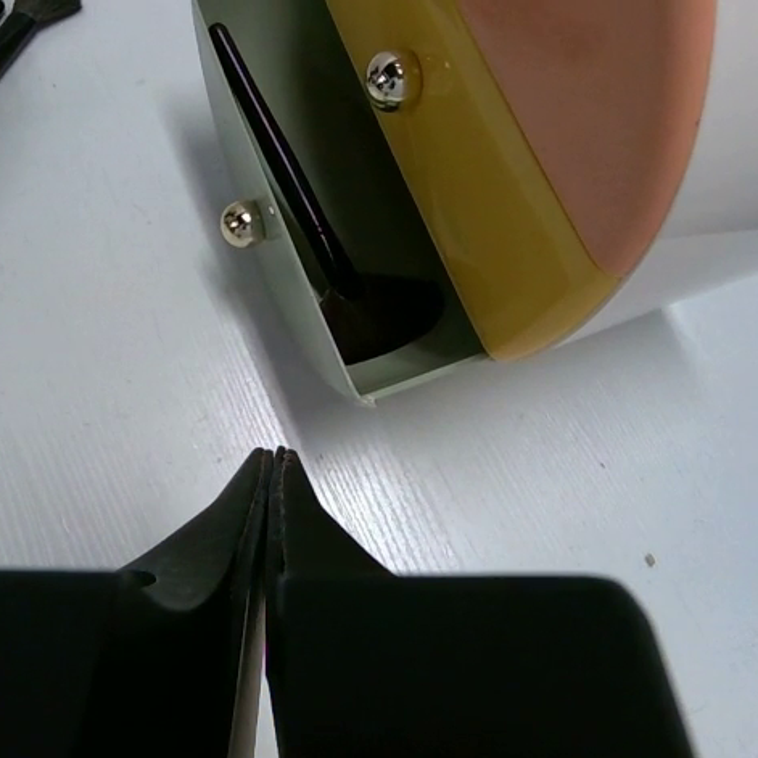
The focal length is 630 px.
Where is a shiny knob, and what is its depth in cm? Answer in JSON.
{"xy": [391, 79], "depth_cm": 23.5}
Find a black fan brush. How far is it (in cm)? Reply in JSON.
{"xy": [374, 313], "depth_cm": 31.2}
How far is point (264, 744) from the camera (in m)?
0.073
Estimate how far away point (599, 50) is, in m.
0.156
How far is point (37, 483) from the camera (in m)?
0.320
